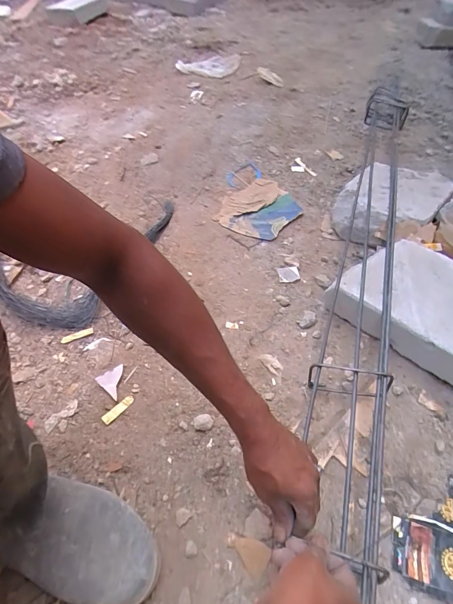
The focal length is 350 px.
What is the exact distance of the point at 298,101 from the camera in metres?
1.109

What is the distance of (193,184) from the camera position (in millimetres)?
930

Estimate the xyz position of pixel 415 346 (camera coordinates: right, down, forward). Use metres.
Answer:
(0.302, 0.072, 0.554)

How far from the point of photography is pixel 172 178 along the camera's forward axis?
0.958 m

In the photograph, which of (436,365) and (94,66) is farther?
(94,66)

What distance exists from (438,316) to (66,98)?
142.0 cm

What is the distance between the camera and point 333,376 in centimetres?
58.2

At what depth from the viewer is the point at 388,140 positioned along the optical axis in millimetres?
929

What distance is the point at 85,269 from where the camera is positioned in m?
0.304

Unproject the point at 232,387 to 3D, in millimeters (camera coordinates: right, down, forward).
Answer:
(7, 91, 366)

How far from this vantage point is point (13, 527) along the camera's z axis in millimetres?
377

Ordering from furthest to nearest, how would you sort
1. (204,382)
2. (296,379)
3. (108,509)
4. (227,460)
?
(296,379) > (227,460) > (108,509) > (204,382)

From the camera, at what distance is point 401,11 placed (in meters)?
1.130

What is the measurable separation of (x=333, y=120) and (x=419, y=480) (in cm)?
93.2

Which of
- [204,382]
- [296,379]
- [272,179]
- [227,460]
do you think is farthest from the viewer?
[272,179]

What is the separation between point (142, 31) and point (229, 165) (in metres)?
1.255

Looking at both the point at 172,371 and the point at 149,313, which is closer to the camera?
the point at 149,313

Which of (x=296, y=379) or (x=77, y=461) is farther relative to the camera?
(x=296, y=379)

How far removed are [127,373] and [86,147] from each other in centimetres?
82.5

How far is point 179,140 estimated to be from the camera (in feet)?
3.368

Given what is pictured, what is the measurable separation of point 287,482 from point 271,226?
1.868ft

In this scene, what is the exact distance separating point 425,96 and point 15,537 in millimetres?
1281

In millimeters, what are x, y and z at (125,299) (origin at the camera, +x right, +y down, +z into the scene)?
(-95, -2, 327)
